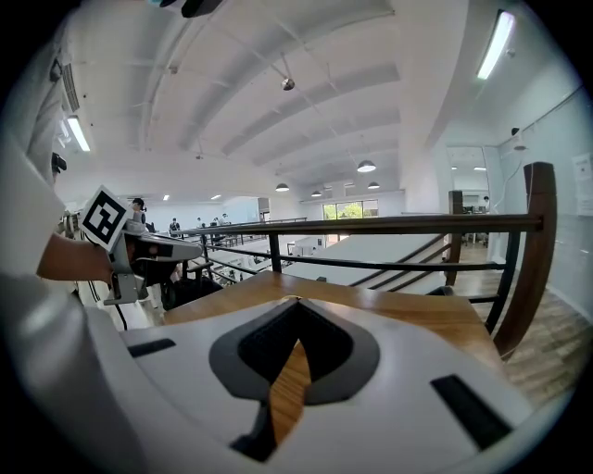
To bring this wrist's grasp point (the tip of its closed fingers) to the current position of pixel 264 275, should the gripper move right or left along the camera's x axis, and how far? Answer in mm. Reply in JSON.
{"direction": "left", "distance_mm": 196}

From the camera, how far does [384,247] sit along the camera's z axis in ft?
6.62

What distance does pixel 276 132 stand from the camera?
406.8 cm

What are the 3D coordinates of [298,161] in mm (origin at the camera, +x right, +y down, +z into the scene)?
(18, -3248, 5933)

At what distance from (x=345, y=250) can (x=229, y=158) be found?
5919 millimetres

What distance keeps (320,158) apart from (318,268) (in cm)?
493.1

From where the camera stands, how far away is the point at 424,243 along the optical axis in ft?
5.43

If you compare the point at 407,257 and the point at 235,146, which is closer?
the point at 407,257

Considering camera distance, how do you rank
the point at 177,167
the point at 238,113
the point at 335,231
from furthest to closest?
the point at 177,167 → the point at 238,113 → the point at 335,231

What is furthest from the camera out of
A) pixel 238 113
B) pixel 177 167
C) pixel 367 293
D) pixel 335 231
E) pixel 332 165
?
pixel 332 165

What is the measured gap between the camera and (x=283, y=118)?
329.7 centimetres

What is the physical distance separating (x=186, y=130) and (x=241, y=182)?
10.028 ft

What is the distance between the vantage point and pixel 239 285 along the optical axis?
67.9cm

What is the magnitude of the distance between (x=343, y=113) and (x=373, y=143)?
192.7cm

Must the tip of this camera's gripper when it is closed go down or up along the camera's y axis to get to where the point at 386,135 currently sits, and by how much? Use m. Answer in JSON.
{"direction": "up", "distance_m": 3.403}

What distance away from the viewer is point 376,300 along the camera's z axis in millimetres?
462

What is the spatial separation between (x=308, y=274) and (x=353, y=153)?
5.09 metres

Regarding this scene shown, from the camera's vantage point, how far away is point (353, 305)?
1.491 ft

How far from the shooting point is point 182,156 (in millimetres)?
3954

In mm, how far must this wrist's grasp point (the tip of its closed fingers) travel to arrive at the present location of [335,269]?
2646

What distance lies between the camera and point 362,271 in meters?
2.27

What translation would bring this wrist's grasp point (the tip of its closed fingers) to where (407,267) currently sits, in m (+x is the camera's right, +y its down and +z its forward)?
(0.537, 0.112, 0.467)

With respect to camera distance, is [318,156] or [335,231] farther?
[318,156]

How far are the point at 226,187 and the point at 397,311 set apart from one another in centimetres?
644.0

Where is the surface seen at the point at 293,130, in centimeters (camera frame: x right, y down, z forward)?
(-16.9, -336.2, 400.6)

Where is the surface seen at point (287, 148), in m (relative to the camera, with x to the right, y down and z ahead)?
(-0.420, -3.324, 5.001)

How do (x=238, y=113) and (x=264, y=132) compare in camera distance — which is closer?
(x=238, y=113)
